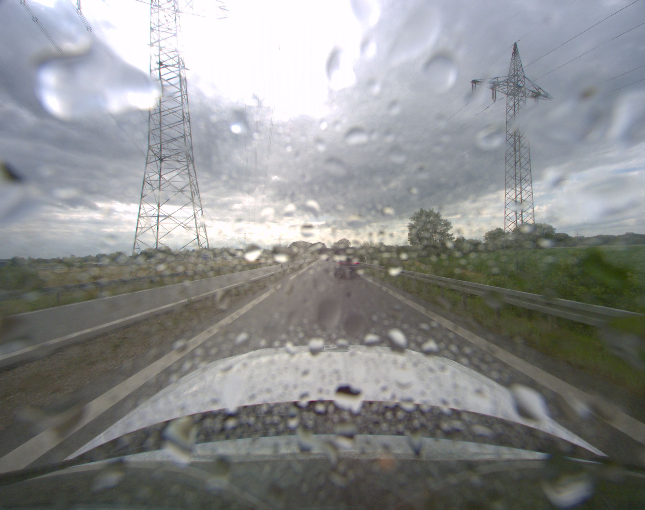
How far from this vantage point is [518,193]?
32.4 meters

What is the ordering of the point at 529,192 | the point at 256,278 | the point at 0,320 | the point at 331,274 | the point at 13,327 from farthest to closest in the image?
the point at 529,192 > the point at 256,278 > the point at 331,274 > the point at 0,320 > the point at 13,327

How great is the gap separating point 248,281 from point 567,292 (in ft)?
50.7

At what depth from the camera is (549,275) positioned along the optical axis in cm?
779

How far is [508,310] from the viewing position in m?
6.89

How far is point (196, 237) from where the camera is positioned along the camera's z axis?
3864 cm

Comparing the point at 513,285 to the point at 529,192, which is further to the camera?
the point at 529,192

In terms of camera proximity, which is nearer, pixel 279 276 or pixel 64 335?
pixel 64 335

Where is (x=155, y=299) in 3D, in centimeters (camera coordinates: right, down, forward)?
(-698, 187, 984)

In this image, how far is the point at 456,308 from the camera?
21.9 ft

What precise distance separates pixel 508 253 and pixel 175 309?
3744 cm

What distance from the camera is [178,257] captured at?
3796 centimetres

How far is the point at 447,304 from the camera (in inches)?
283

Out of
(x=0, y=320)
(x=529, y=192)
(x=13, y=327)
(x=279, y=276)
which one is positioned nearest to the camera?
(x=13, y=327)

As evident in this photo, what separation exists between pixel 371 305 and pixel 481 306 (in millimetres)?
3011

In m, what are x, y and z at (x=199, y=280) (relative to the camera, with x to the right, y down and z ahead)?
(-10.55, 2.19, 19.92)

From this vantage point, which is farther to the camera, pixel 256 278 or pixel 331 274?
pixel 256 278

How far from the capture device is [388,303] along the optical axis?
752 cm

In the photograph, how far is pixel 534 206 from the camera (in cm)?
3044

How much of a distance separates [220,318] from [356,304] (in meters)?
3.85

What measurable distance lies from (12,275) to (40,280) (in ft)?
11.8

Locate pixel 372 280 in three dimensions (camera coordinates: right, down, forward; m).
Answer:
(2.70, 1.59, 14.43)

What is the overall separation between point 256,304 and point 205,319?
5.72ft
